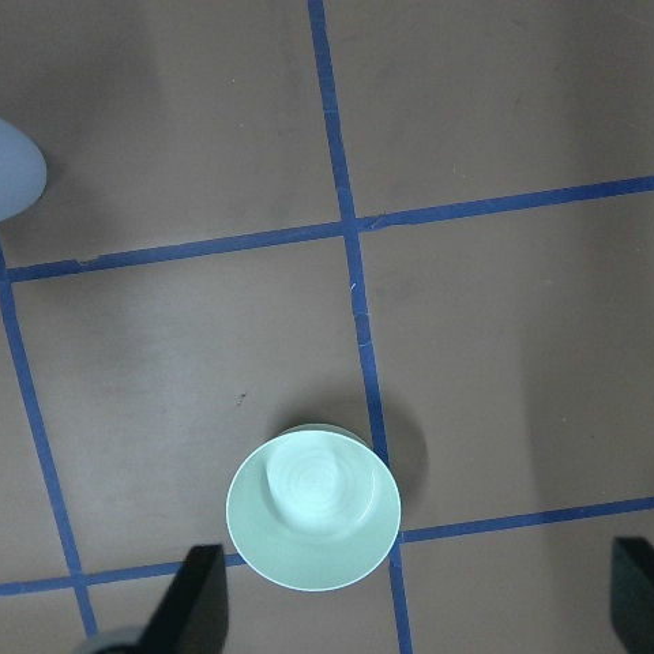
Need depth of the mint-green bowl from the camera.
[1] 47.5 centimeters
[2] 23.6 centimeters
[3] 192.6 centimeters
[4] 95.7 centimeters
1

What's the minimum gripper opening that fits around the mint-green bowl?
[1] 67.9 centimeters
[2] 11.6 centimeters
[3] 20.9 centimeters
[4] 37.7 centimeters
2

